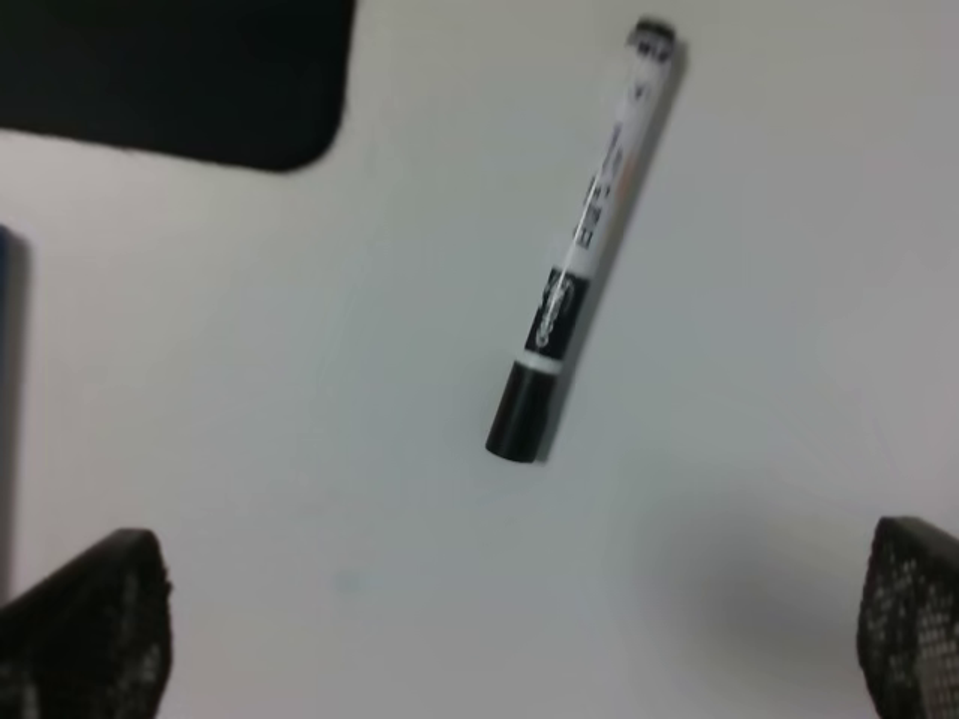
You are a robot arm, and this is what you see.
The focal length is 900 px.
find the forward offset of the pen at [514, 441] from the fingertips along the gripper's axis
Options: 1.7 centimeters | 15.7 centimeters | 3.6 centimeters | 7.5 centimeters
15.7 centimeters

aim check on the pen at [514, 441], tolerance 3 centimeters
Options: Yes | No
No

